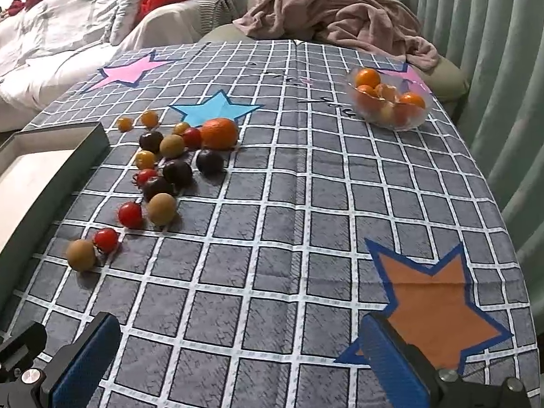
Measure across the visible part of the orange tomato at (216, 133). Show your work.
Real span ~ 4.3 cm
Edges: (200, 133), (238, 133)
Span in the image = 238 - 200 = 38 px
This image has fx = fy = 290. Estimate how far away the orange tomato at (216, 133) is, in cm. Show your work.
Distance = focal length * real span / span in the image = 290 * 4.3 / 38 = 32.8 cm
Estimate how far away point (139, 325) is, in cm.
19.6
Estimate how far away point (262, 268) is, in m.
0.22
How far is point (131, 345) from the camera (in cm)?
18.5
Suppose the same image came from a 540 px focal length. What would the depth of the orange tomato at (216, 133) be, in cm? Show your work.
Distance = focal length * real span / span in the image = 540 * 4.3 / 38 = 61.1 cm
